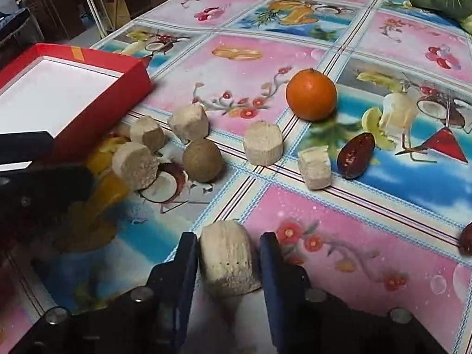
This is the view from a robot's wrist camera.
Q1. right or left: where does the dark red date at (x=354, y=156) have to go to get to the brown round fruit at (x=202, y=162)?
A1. left

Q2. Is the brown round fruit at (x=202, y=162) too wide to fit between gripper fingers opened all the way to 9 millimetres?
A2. yes

